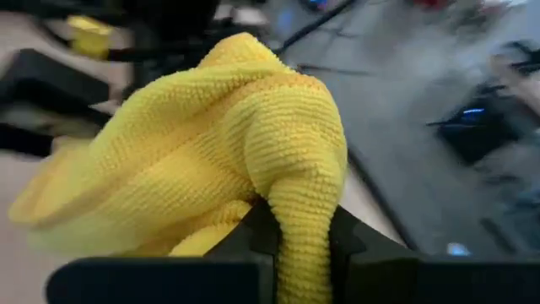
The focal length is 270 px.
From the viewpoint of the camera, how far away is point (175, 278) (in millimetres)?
35

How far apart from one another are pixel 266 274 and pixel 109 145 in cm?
9.4

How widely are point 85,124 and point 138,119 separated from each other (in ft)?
0.199

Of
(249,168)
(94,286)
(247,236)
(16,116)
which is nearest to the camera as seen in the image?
(94,286)

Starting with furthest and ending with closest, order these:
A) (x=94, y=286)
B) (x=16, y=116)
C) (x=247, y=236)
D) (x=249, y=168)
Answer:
1. (x=16, y=116)
2. (x=249, y=168)
3. (x=247, y=236)
4. (x=94, y=286)

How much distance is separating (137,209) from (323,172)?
0.230ft

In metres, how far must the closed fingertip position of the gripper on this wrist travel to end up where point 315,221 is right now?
0.036

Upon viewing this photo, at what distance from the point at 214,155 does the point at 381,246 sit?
61 millimetres

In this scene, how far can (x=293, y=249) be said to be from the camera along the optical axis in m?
0.072

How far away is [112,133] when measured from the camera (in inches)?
4.12

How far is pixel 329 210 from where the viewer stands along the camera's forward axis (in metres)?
0.076

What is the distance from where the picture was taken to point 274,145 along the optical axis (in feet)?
0.256

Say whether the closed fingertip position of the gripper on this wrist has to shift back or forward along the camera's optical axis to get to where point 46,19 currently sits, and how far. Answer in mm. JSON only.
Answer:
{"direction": "forward", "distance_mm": 336}

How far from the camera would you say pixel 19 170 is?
304 mm

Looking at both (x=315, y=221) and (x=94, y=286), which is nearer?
(x=94, y=286)

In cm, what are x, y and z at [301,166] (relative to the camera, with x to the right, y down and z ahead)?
(0.9, 0.4, 7.7)

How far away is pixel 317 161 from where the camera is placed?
0.078m

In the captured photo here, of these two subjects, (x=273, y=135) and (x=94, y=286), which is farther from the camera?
(x=273, y=135)

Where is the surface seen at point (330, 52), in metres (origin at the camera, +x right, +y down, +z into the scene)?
(0.635, -1.050, 2.902)

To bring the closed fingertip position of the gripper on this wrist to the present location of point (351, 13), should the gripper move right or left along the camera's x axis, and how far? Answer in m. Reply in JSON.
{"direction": "right", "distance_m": 1.032}

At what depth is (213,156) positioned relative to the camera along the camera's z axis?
0.098 meters

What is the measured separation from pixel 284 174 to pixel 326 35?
3.436 metres

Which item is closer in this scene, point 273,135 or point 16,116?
point 273,135

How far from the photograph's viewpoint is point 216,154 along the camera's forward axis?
97 millimetres

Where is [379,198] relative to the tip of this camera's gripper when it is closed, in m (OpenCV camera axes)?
(0.215, 0.076, 0.459)

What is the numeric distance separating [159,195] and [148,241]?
2.5 centimetres

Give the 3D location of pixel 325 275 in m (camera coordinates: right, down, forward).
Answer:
(0.014, 0.032, 0.070)
